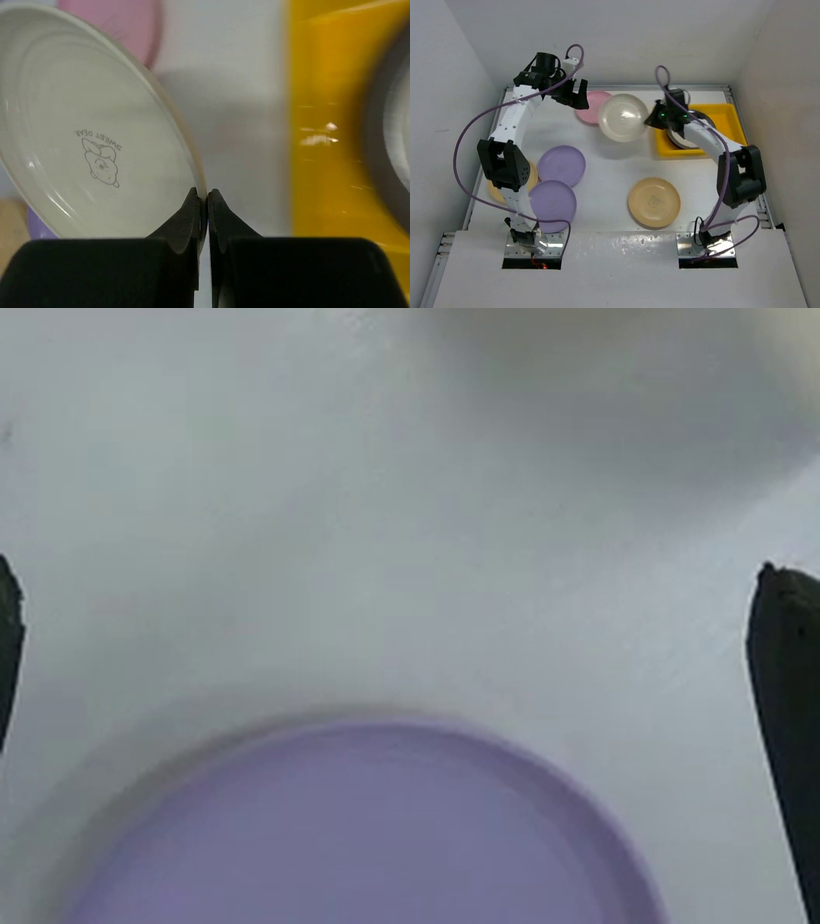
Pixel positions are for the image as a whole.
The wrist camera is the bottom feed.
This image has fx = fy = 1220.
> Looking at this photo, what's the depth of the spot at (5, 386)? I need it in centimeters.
34.4 cm.
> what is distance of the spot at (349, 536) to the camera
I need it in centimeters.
37.2 cm.
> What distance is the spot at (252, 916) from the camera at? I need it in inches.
15.3 in, roughly.
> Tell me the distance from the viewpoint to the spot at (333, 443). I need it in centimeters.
36.5 cm from the camera.
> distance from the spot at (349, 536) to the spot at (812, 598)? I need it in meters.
Somewhere around 0.252 m.
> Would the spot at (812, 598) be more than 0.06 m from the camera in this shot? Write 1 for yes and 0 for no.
1
